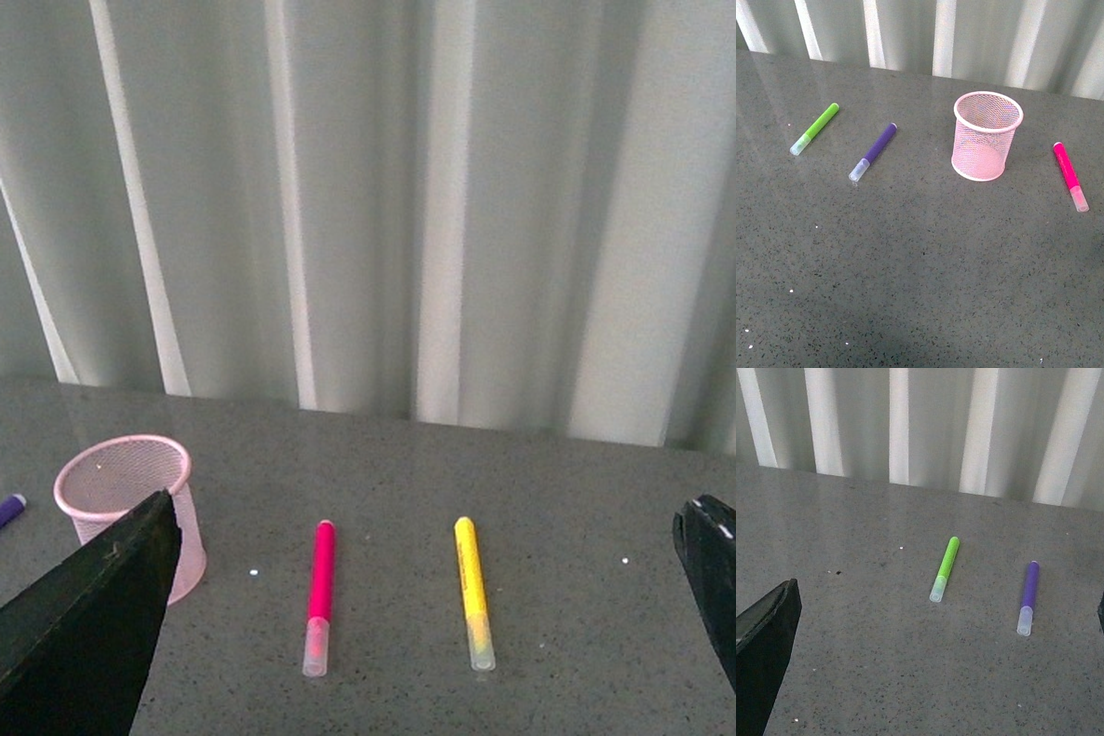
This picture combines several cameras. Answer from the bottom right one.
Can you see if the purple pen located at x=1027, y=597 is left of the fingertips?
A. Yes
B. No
B
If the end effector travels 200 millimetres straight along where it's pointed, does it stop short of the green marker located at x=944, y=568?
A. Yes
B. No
A
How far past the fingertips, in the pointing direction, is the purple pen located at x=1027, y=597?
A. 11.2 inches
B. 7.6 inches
A
